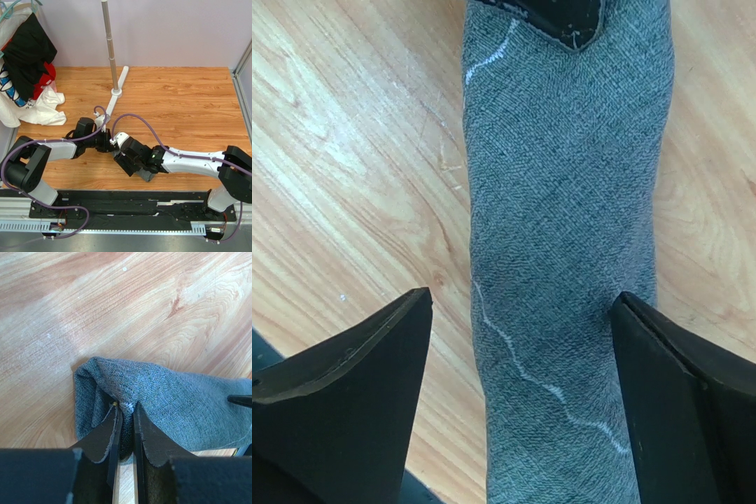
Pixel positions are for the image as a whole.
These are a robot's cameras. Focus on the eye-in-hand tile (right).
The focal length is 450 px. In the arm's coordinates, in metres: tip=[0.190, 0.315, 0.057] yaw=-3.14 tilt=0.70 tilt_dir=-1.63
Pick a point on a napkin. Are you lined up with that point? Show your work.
Napkin: at (562, 210)
Where the gripper would land if it went straight down: (518, 302)
Error right in the image ≈ 0.014 m
Error up in the image ≈ 0.031 m
Image right, in the arm's axes = (cos(yaw), sin(yaw)) = (cos(-3.14), sin(-3.14)) = (-1.000, -0.002)
Image up, in the arm's axes = (-sin(yaw), cos(yaw)) = (0.002, -1.000)
Move = error right * image right + error up * image up = 0.014 * (-1.000, -0.002) + 0.031 * (0.002, -1.000) = (-0.014, -0.031) m
Goal = tip + move = (0.190, 0.315) + (-0.014, -0.031) = (0.176, 0.284) m
Length of the move = sqrt((-0.014)^2 + (-0.031)^2) = 0.034 m
Lined up (within 0.02 m)? 0.034 >= 0.02, so no
